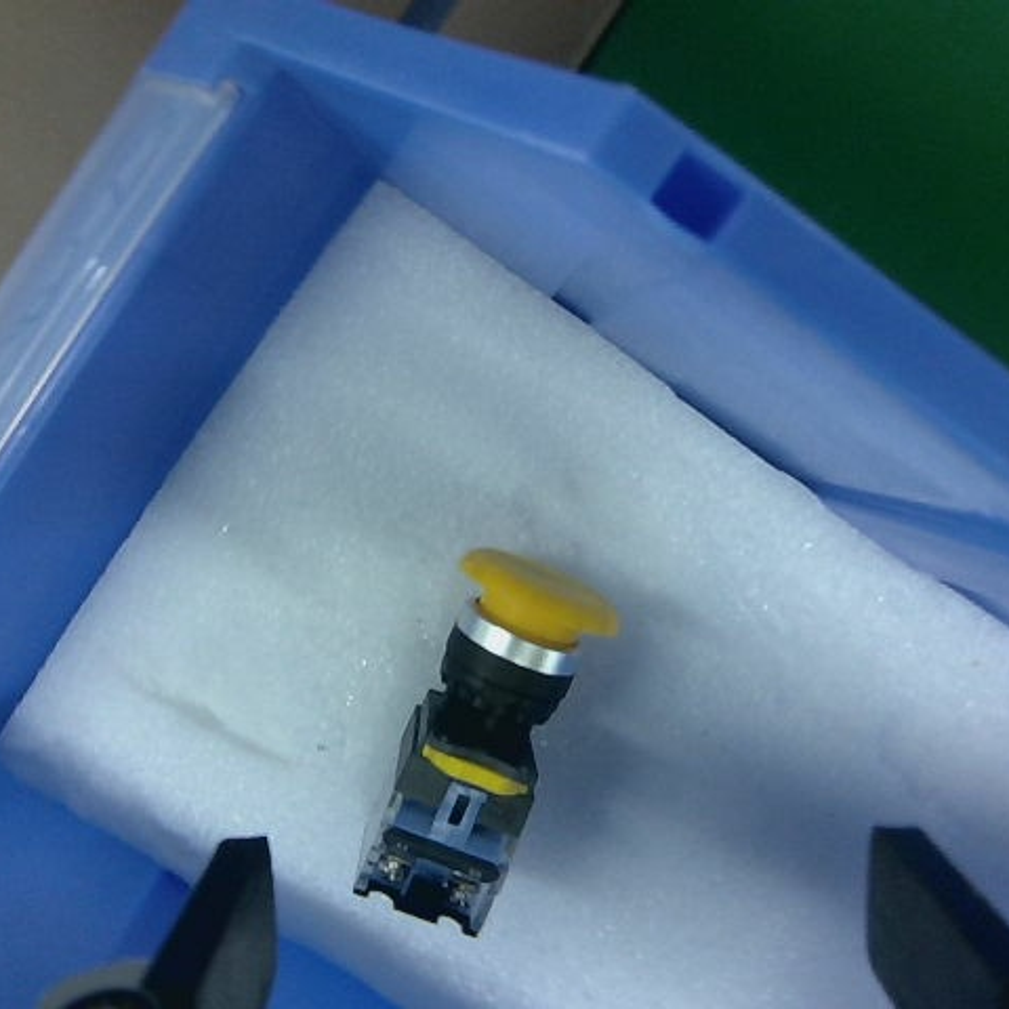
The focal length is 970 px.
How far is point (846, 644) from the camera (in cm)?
24.2
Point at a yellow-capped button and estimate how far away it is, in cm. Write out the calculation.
Position in the image: (534, 600)
Edges: (462, 571), (609, 634)
Apparent size = √((609 − 462)² + (634 − 571)²) = 160 px
Actual size ≈ 3.5 cm
Distance from the camera = focal length × actual size / apparent size = 970 × 3.5 / 160 = 21.2 cm
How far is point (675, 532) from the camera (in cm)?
23.9
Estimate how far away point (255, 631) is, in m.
0.240
